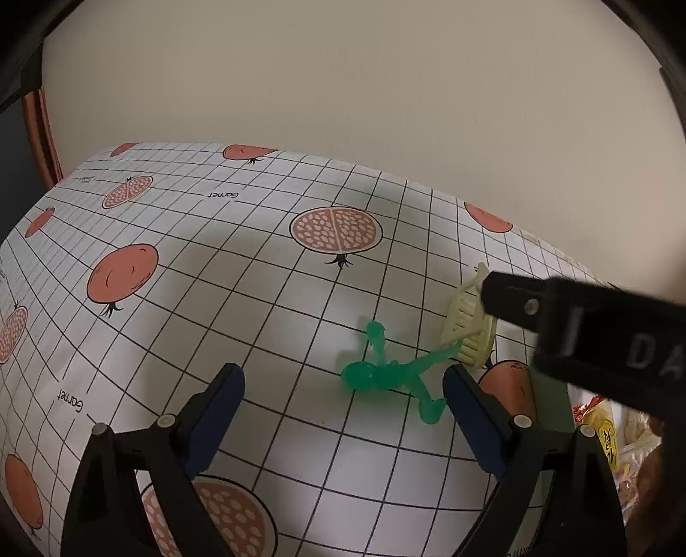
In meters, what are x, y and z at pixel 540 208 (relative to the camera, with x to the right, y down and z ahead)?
(0.269, -0.118, 0.267)

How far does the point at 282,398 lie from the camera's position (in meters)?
0.12

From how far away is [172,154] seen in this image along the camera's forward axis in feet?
0.87

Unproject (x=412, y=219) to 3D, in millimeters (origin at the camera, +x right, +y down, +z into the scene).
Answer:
(63, -67, 221)

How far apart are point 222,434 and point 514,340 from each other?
0.605ft

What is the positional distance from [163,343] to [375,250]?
15.5cm

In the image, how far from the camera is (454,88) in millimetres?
207

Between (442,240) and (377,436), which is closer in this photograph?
(377,436)

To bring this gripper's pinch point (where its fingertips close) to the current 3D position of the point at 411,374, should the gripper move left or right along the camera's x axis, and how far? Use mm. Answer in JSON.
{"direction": "right", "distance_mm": 33}

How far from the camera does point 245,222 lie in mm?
192

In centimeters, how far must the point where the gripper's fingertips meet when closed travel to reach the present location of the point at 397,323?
4.4

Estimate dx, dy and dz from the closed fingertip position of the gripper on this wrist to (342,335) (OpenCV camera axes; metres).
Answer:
(0.001, -0.012, 0.014)

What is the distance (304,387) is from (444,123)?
1.004 ft

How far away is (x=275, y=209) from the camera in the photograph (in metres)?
0.20

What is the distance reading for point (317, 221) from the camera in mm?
201

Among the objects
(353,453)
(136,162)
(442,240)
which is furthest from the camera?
(136,162)

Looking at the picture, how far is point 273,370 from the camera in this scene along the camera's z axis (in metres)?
0.13

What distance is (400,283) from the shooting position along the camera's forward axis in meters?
0.17

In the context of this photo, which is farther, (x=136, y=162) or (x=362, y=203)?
(x=136, y=162)

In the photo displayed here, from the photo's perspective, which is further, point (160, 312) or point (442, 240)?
point (442, 240)

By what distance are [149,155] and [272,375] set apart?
0.37m

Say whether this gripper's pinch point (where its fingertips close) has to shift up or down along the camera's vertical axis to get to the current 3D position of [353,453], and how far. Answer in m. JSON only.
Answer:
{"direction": "down", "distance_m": 0.039}

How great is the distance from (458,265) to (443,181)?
0.16m

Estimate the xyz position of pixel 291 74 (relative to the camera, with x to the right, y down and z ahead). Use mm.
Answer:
(-63, -280, 242)

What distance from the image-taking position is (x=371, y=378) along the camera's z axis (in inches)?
4.69

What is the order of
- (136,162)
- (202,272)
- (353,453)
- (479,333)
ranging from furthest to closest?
(136,162) → (202,272) → (479,333) → (353,453)

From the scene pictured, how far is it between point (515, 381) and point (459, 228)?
14.8 cm
